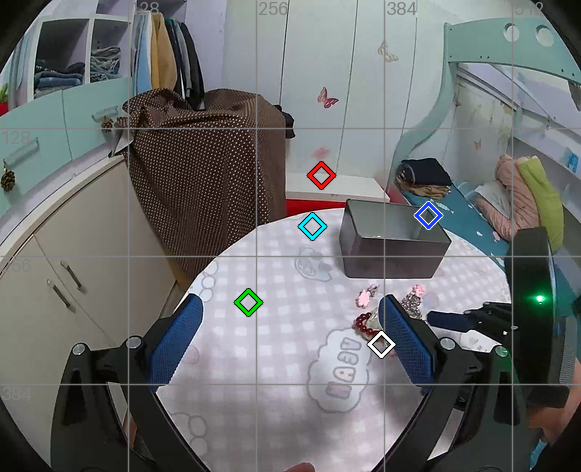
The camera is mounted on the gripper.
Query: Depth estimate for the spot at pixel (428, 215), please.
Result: Somewhere near 31.1 centimetres.
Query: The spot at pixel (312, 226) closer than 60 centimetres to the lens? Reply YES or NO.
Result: YES
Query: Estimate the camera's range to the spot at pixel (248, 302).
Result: Looks like 24.8 centimetres.
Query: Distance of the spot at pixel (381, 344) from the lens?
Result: It's roughly 20.6 centimetres from the lens.
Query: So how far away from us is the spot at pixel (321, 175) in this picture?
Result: Roughly 139.8 centimetres.
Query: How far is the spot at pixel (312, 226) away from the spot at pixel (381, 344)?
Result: Approximately 22.6 centimetres.
